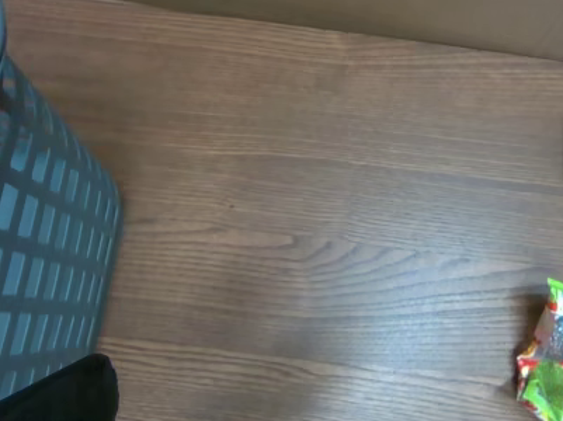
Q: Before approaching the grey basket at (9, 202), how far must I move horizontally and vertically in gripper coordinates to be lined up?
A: 207 mm to the left, 39 mm down
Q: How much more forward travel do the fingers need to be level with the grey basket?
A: 180 mm
